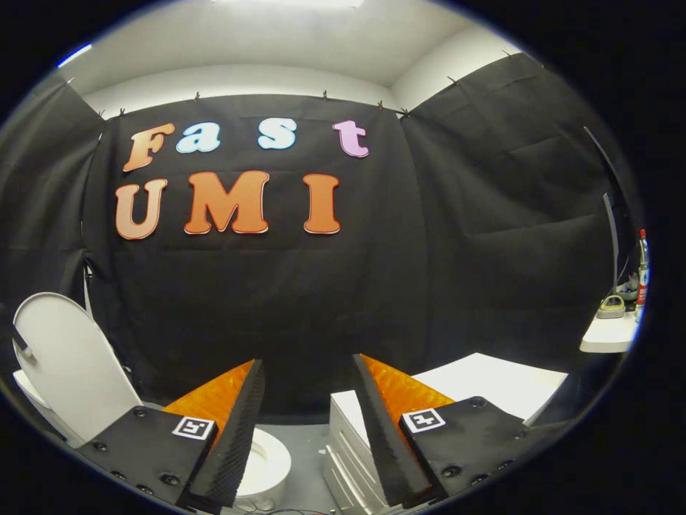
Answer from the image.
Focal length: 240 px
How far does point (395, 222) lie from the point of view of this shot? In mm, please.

Approximately 1160 mm

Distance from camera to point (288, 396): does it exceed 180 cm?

No

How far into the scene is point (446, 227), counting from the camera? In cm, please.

Approximately 109.0 cm

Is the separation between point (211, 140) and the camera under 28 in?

No

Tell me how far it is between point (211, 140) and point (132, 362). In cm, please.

Approximately 150.3 cm

